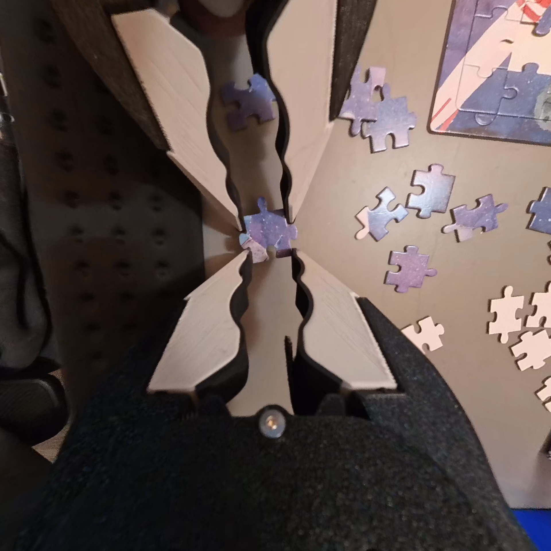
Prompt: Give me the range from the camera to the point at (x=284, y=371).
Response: 0.199 m, roughly.

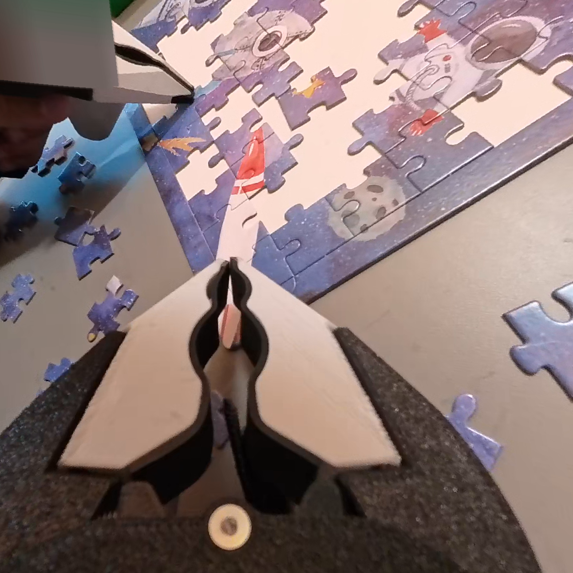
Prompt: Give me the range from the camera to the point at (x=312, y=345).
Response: 0.092 m, roughly.

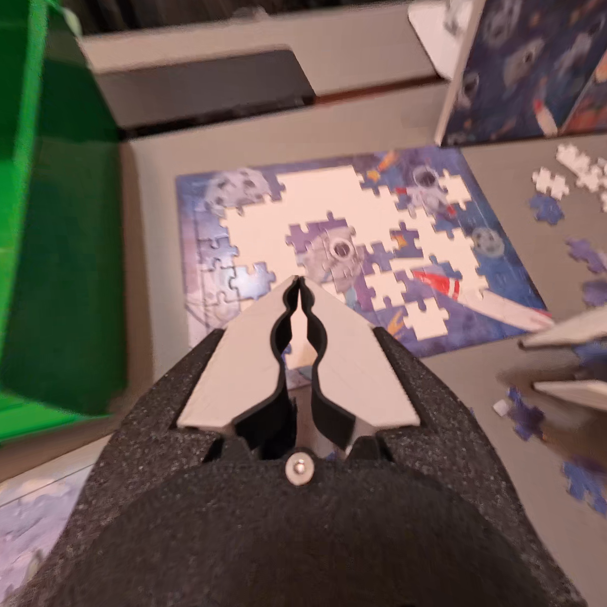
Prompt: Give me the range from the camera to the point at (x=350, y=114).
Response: 0.289 m, roughly.

